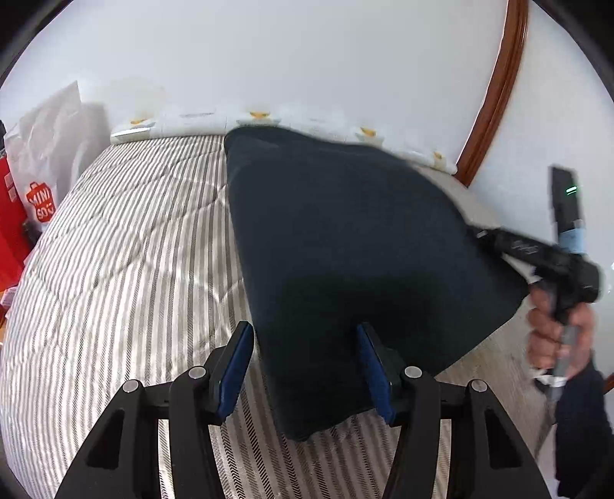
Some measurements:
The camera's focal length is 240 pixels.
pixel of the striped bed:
(126, 269)
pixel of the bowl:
Not in view.
